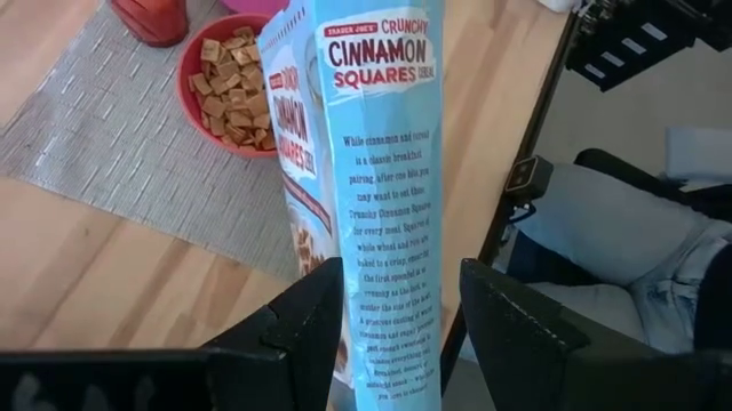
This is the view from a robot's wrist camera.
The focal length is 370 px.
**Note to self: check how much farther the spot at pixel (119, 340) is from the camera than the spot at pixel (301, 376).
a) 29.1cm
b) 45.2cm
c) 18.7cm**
a

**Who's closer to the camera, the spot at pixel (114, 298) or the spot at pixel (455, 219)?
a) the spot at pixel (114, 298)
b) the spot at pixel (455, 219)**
a

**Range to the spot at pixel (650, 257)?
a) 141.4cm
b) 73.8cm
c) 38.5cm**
b

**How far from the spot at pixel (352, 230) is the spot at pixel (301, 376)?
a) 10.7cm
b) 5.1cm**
a

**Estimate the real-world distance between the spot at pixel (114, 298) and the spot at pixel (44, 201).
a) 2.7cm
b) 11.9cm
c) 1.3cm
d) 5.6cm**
b

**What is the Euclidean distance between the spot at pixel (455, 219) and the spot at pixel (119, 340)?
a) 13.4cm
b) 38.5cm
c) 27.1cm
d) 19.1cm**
b

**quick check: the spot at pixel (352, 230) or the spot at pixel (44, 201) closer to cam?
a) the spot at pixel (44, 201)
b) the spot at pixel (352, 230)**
b

